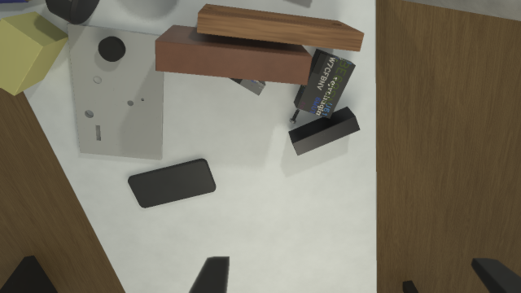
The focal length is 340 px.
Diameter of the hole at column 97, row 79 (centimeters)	1.2 cm
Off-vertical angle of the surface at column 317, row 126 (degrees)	0°
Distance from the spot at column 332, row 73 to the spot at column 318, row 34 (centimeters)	11.9 cm
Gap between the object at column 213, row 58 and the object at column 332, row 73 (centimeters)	2.8 cm
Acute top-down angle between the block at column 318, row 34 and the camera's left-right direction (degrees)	7°
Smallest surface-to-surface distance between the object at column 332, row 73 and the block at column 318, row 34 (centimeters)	2.1 cm
